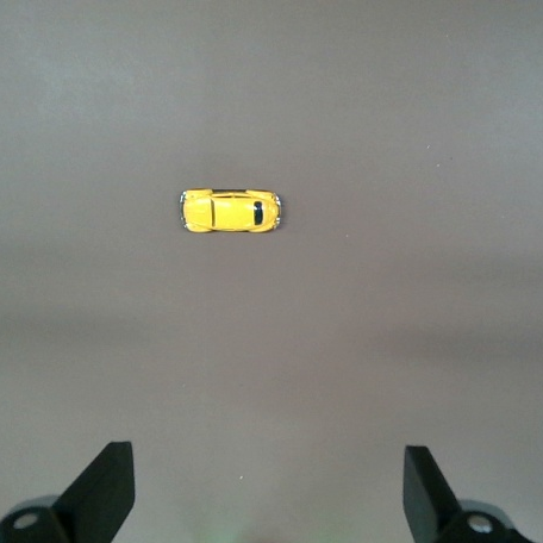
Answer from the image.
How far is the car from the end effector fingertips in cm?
37.8cm

